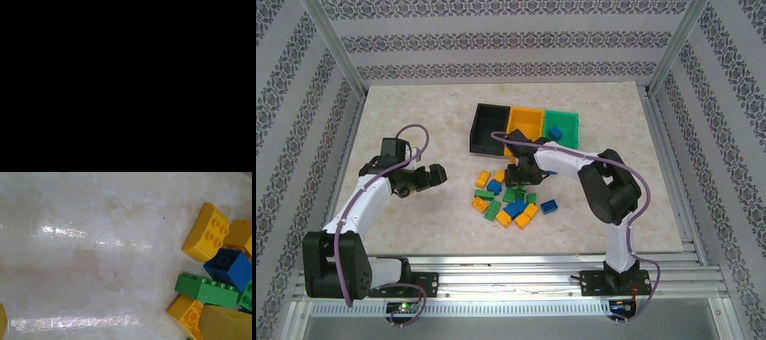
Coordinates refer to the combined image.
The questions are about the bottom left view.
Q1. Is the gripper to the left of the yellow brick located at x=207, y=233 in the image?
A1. Yep.

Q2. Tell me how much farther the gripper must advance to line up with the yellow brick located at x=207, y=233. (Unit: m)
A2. About 0.122 m.

